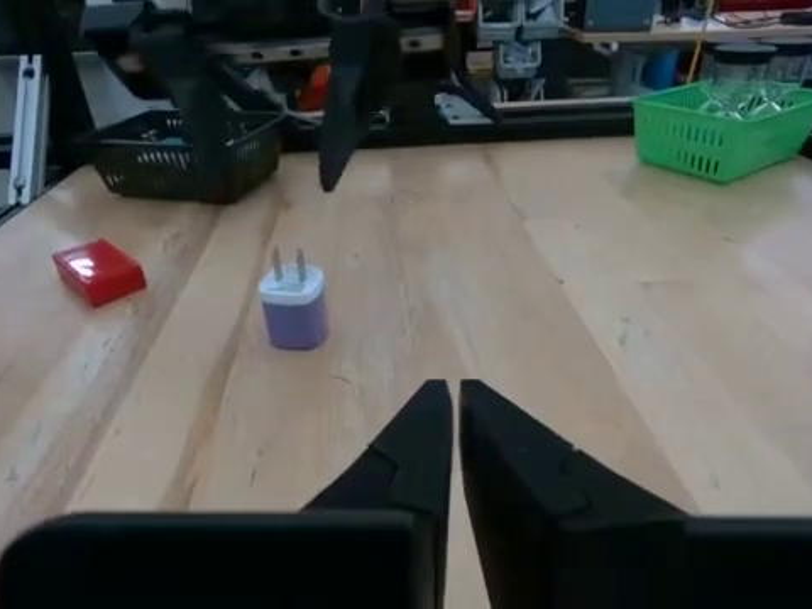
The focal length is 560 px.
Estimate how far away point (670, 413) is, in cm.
24.0
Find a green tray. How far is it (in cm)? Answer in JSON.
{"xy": [709, 146], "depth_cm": 46.1}
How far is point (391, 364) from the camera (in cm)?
27.8
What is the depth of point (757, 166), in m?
0.48
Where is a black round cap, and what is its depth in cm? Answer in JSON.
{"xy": [731, 53], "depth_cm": 45.3}
